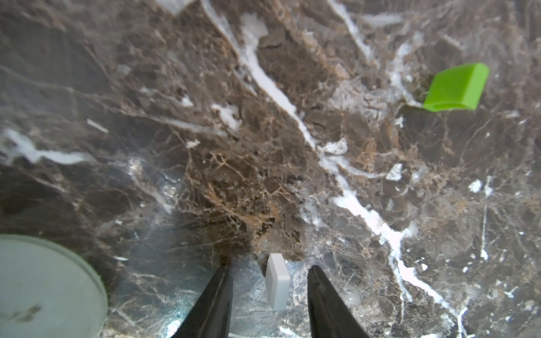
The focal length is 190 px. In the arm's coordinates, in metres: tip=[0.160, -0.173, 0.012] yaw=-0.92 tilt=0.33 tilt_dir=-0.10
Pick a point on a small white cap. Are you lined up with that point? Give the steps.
Small white cap: at (276, 281)
Spot straight below the gripper: (268, 276)
Offset right in the picture ~ 0.002 m
Offset up in the picture ~ 0.006 m, ignoring height (the point only appears below the landing spot because of the viewpoint)
Picture right, in the arm's axes = (cos(yaw), sin(yaw)) = (cos(-0.92), sin(-0.92)) = (0.606, -0.796)
Picture up, in the arm's axes = (-sin(yaw), cos(yaw)) = (0.796, 0.606)
Move = offset right * picture right + offset up * picture up = 0.002 * (0.606, -0.796) + 0.006 * (0.796, 0.606) = (0.006, 0.002) m
New position = tip + move = (0.160, -0.173) + (0.006, 0.002) = (0.166, -0.171) m
Length of the move = sqrt(0.006**2 + 0.002**2) = 0.006 m
Lined up (within 0.02 m)? 0.006 < 0.02, so yes
